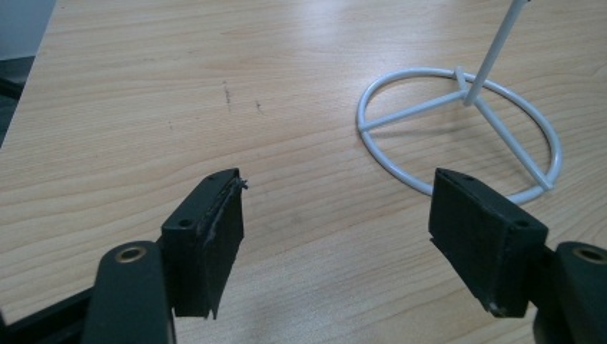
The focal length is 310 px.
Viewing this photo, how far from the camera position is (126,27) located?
0.987ft

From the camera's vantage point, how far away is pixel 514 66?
10.68 inches

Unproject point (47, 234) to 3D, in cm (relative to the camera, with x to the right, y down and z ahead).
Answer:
(-13.3, 3.3, 16.0)

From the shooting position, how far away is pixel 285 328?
0.441 ft

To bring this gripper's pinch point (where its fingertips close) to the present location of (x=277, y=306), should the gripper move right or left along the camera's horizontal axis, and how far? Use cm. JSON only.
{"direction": "left", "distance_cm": 2.2}

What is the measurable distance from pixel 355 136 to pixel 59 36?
0.293 metres

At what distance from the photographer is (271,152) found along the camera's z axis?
0.657 feet

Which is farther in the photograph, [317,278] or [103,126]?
[103,126]

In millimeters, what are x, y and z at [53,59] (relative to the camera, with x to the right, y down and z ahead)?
(-213, -96, 263)

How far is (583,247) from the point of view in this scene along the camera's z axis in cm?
6.4

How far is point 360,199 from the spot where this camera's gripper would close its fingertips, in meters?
0.070

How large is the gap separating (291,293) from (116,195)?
11.5 cm

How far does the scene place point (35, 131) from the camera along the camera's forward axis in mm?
208

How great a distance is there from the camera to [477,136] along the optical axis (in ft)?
0.699

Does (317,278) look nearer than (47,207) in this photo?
Yes

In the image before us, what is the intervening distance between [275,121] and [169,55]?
0.422 feet

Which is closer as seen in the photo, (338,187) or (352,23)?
(338,187)

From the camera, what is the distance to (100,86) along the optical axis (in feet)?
0.790

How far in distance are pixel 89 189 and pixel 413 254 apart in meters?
0.184

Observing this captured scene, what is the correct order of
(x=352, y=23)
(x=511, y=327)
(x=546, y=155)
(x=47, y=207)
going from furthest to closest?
(x=352, y=23), (x=546, y=155), (x=47, y=207), (x=511, y=327)

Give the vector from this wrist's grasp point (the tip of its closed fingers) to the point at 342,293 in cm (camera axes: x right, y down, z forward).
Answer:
(0.8, 5.0, 3.2)

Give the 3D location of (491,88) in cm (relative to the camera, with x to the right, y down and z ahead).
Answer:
(15.2, -6.7, 24.7)

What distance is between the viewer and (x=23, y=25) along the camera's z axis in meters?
1.019

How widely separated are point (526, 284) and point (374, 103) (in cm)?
18.0

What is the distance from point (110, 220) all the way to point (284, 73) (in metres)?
0.165

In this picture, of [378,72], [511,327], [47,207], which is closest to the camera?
[511,327]

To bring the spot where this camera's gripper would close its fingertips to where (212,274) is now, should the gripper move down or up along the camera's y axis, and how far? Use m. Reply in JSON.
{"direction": "down", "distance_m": 0.018}
